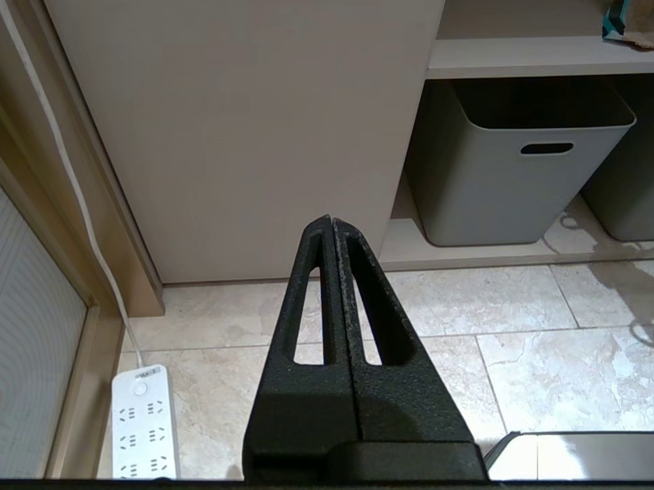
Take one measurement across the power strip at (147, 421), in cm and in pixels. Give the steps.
Physical span ≈ 9.4 cm
Edges: (112, 422), (173, 421)
Span in the image = √((173 − 112)² + (422 − 421)²) = 61 px
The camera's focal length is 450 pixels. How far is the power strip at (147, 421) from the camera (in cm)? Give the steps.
Depth = focal length × physical span ÷ span in the image = 450 × 9.4 ÷ 61 = 69.3 cm
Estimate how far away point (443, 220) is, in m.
0.81
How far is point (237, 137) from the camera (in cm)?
56.9
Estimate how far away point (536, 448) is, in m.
0.45
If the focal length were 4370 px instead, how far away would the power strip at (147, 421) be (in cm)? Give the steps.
Depth = focal length × physical span ÷ span in the image = 4370 × 9.4 ÷ 61 = 673.4 cm
